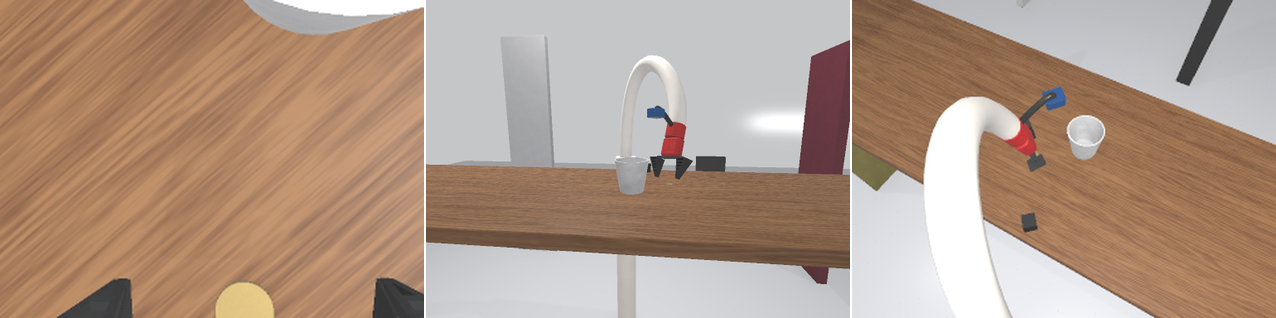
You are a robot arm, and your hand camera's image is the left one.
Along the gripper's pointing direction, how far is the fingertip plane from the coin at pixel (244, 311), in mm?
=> 14 mm.
